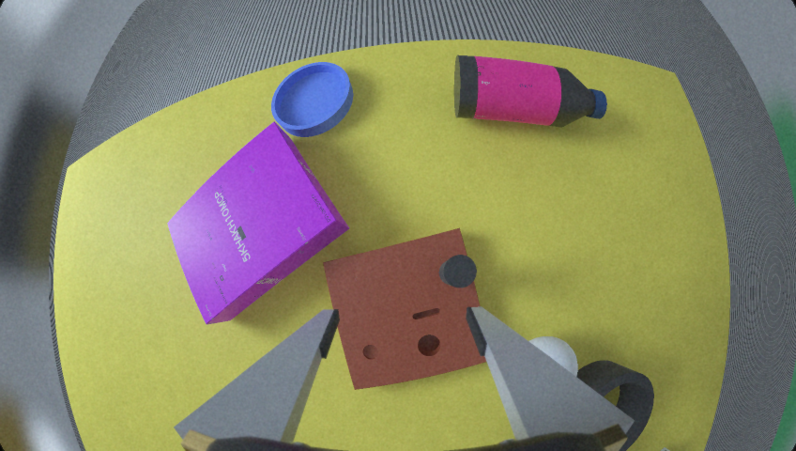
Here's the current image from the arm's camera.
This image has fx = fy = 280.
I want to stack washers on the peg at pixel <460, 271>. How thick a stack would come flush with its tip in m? 0.056
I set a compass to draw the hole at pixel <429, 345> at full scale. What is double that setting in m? 0.018
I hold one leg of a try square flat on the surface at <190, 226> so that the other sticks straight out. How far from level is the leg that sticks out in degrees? 90
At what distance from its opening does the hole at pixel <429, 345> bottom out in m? 0.015
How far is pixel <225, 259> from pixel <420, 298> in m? 0.171
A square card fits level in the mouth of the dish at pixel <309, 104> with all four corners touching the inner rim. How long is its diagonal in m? 0.081
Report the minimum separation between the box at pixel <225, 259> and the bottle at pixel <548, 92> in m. 0.136
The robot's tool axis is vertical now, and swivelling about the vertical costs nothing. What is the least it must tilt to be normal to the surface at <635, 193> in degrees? 0
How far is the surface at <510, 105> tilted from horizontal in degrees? 65
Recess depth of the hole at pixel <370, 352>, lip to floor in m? 0.003
